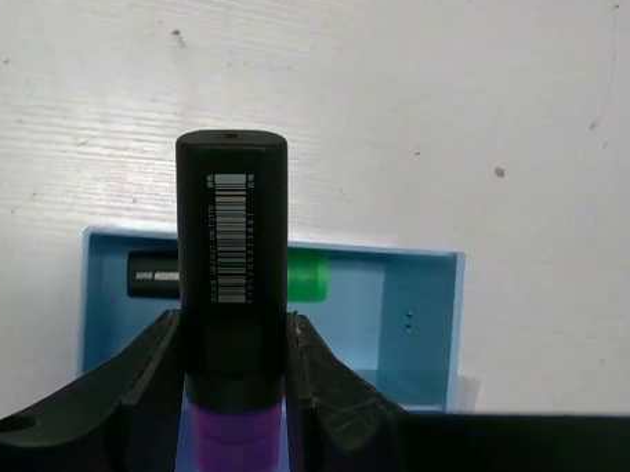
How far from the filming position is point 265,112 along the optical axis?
0.304m

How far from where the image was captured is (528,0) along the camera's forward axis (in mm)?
354

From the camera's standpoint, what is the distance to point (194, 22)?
29.3 cm

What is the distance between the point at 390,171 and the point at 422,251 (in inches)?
3.28

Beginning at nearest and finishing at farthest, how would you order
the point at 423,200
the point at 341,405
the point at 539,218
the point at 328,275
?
the point at 341,405 < the point at 328,275 < the point at 423,200 < the point at 539,218

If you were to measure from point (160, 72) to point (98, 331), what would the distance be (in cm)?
14.1

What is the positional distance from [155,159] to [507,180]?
0.697 feet

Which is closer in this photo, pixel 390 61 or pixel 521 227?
pixel 390 61

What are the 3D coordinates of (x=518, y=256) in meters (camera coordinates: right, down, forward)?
(0.125, 0.013, 0.350)

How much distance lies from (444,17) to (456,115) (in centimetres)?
5.8

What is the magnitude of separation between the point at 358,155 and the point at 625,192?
184 millimetres

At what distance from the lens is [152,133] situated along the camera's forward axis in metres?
0.285

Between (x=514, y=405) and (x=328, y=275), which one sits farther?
(x=514, y=405)

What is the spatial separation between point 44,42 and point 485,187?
26.2 cm

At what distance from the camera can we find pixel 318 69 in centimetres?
31.4

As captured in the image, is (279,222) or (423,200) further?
(423,200)

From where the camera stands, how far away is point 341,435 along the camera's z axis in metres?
0.068

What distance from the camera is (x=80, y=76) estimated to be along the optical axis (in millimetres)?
274

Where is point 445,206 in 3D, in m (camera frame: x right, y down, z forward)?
(0.077, -0.017, 0.336)

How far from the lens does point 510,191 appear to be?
349 millimetres

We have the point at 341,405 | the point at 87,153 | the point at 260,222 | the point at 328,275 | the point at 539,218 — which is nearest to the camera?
the point at 341,405

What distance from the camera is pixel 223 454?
0.136 metres

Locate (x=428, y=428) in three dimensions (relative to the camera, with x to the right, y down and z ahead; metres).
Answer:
(0.008, 0.014, 0.041)
